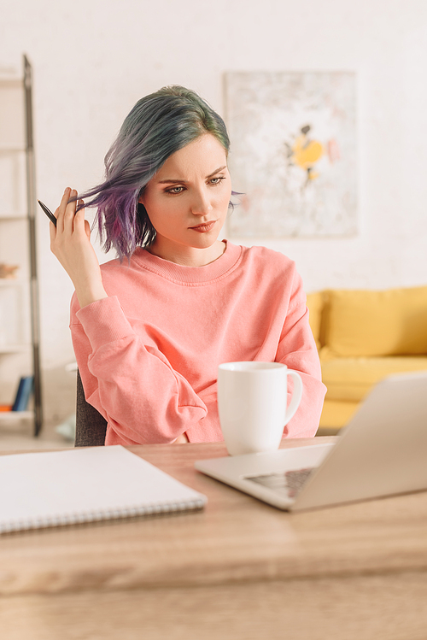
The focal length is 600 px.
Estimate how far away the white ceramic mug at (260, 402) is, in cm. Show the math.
Edge pixels: (255, 361), (255, 452)
Real span: about 9.1 cm
Span in pixels = 452 - 361 = 91 px
Distance from the camera = focal length * real span / span in pixels = 600 * 9.1 / 91 = 60.0 cm
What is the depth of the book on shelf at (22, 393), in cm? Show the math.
Edge pixels: (28, 376), (18, 411)
Real span: about 20.9 cm
Span in pixels = sqrt((28 - 18)^2 + (411 - 376)^2) = 36 px
Distance from the camera = focal length * real span / span in pixels = 600 * 20.9 / 36 = 348.3 cm
